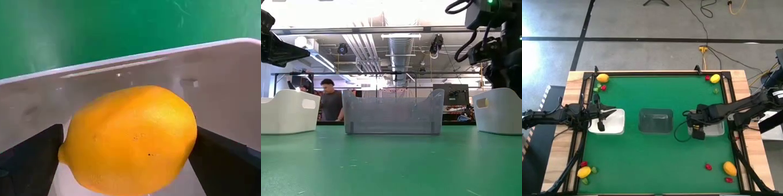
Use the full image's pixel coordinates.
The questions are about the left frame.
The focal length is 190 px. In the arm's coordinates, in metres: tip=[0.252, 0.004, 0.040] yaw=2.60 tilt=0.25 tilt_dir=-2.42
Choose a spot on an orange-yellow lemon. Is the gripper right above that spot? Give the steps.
Orange-yellow lemon: at (131, 141)
Going straight down, the gripper lands at: (128, 134)
Gap right in the image: about -0.004 m
Gap up in the image: about 0.006 m, ignoring height (the point only appears below the landing spot because of the viewpoint)
Image right, in the arm's axes = (cos(yaw), sin(yaw)) = (cos(2.60), sin(2.60)) = (-0.857, 0.516)
Image up, in the arm's axes = (-sin(yaw), cos(yaw)) = (-0.516, -0.857)
Move = gap right * image right + gap up * image up = -0.004 * (-0.857, 0.516) + 0.006 * (-0.516, -0.857) = (0.000, -0.007) m
Goal = tip + move = (0.252, 0.004) + (0.000, -0.007) = (0.252, -0.003) m
Distance to move = sqrt(0.000^2 + (-0.007)^2) = 0.007 m
Lined up (within 0.02 m)? 0.007 < 0.02, so yes
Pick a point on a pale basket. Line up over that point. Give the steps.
Pale basket: at (116, 74)
Going straight down, the gripper lands at: (128, 134)
Gap right in the image: about -0.003 m
Gap up in the image: about 0.036 m
Image right, in the arm's axes = (cos(yaw), sin(yaw)) = (cos(2.60), sin(2.60)) = (-0.857, 0.516)
Image up, in the arm's axes = (-sin(yaw), cos(yaw)) = (-0.516, -0.857)
Move = gap right * image right + gap up * image up = -0.003 * (-0.857, 0.516) + 0.036 * (-0.516, -0.857) = (-0.016, -0.032) m
Goal = tip + move = (0.252, 0.004) + (-0.016, -0.032) = (0.236, -0.028) m
Distance to move = sqrt((-0.016)^2 + (-0.032)^2) = 0.036 m
Lined up before the move (within 0.02 m)? 0.036 >= 0.02, so no
